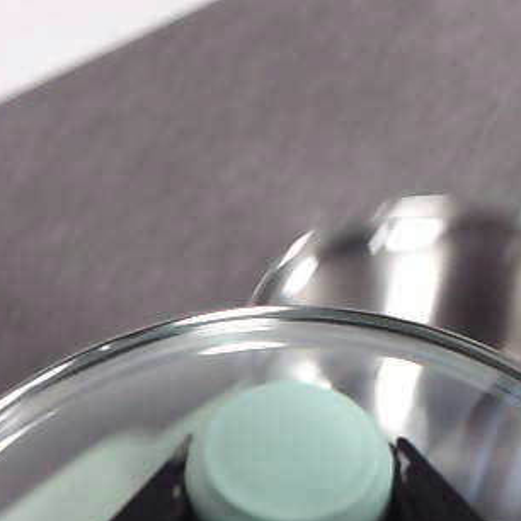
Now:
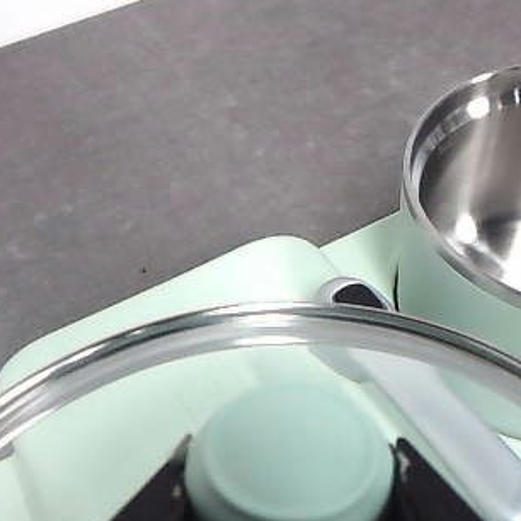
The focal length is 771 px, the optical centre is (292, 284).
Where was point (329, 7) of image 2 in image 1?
[156, 111]
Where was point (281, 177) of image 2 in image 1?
[123, 322]
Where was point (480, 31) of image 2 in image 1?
[317, 123]
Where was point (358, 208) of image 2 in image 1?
hidden
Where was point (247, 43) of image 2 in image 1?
[70, 162]
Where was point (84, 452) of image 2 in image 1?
out of view
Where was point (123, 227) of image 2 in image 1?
out of view
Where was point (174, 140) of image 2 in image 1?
out of view
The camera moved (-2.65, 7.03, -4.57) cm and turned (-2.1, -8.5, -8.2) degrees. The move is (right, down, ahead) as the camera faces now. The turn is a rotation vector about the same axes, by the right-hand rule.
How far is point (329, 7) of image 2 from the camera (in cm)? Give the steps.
Match in image 1: (156, 111)
Lens distortion: small
Without the rotation = (156, 111) rotated by (2.1, 8.5, 8.2) degrees = (299, 74)
Shift in y = 74 - 7 = 67 px
Pixels from centre = 74 - 284 = -210 px
Depth = (focal length * move down - pixels from centre * move ahead) / shift = (771 * 7.03 - (-210) * (-4.57)) / 67 = (5420.13 - 959.7) / 67 = 4460.43 / 67 = 66.6 cm
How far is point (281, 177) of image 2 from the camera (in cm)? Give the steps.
Match in image 1: (123, 322)
Lens distortion: small
Without the rotation = (123, 322) rotated by (2.1, 8.5, 8.2) degrees = (238, 277)
Shift in y = 277 - 177 = 100 px
Pixels from centre = 277 - 284 = -7 px
Depth = (focal length * move down - pixels from centre * move ahead) / shift = (771 * 7.03 - (-7) * (-4.57)) / 100 = (5420.13 - 31.99) / 100 = 5388.14 / 100 = 53.9 cm
